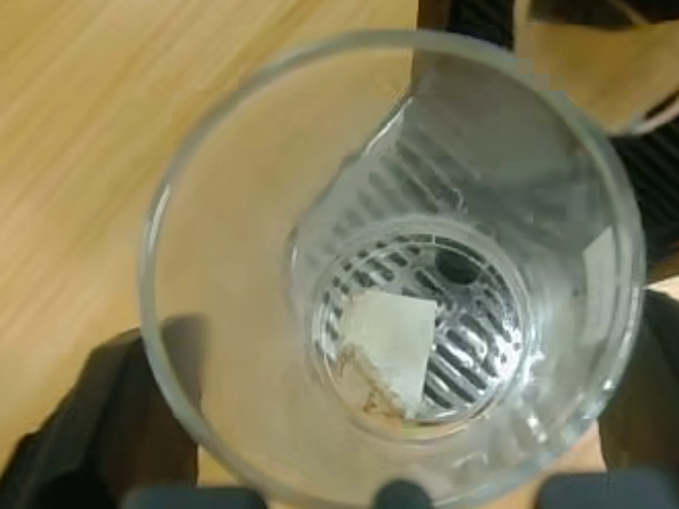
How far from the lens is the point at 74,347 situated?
0.198 metres

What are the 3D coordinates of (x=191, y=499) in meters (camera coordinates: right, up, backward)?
(-0.014, -0.023, -0.055)

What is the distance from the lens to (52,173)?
0.692 feet

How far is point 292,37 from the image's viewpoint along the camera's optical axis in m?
0.218

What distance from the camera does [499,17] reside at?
0.118m

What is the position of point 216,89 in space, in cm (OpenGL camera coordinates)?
(-4.0, 5.3, -21.5)

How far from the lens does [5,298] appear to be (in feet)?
0.664

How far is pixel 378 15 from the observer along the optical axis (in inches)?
8.60

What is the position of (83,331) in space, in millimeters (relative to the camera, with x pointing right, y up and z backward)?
(-82, -25, -199)

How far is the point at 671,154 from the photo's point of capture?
109mm

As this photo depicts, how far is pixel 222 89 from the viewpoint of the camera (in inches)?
8.46

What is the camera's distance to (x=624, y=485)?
5.1 cm
